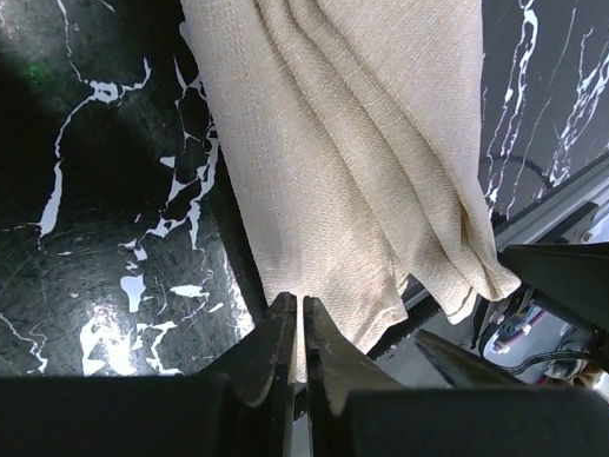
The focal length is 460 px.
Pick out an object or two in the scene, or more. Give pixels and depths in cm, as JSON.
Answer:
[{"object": "napkin", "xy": [365, 113], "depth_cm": 14.2}]

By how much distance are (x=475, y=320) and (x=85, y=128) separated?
0.338 m

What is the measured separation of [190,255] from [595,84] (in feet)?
1.051

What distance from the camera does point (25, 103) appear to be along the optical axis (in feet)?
0.330

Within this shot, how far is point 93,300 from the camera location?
133mm

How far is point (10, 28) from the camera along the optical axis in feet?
0.307

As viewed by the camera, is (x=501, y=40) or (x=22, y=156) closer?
(x=22, y=156)

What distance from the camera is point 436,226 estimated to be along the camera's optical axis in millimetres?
170

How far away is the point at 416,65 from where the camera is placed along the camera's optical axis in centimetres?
13.1

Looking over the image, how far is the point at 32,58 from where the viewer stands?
0.322 ft

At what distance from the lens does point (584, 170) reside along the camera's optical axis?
1.328 feet

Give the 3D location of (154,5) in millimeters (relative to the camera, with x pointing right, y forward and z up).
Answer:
(-35, 110, 53)

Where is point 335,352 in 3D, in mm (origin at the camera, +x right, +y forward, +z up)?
(6, 94, -26)

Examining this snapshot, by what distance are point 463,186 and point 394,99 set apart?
4.7 cm

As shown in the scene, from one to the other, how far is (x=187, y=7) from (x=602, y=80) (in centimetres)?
33.4

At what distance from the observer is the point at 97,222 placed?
12.3 cm

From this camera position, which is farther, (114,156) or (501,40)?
(501,40)

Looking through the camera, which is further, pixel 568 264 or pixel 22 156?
pixel 568 264
